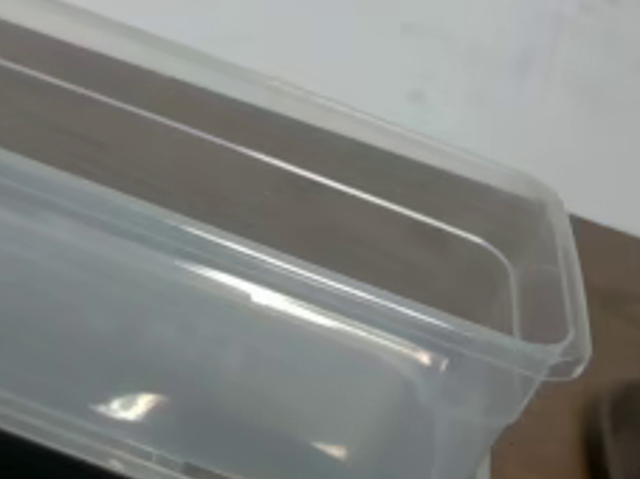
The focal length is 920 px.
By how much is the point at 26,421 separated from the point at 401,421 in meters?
0.132

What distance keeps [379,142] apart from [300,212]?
0.157 feet

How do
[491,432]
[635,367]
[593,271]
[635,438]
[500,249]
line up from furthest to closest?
[593,271], [635,367], [635,438], [500,249], [491,432]

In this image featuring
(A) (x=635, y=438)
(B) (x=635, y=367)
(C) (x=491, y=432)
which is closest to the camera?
(C) (x=491, y=432)

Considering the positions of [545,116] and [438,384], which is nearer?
[438,384]

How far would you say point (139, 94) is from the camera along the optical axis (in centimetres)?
39.6

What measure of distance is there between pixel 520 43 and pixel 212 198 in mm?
264

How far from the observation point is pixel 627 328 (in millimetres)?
523

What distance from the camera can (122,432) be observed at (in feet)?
1.073

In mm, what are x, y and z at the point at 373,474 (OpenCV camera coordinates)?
(19, 84, 328)

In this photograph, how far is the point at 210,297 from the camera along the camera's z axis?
0.296 meters

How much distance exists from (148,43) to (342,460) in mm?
195

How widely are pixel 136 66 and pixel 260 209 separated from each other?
83mm

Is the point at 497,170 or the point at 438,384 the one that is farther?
the point at 497,170

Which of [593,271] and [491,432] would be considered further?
[593,271]

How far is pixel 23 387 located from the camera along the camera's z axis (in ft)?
1.067

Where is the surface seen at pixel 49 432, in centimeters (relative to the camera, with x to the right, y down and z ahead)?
(-9.7, 6.9, 32.0)

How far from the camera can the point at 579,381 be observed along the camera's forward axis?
0.460m

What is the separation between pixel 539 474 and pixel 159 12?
37.4 cm

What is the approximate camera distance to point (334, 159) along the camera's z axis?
0.396 metres

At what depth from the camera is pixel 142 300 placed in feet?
0.991

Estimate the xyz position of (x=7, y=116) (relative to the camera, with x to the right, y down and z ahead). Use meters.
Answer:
(-0.141, -0.055, 0.405)

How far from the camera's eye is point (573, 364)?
0.920ft
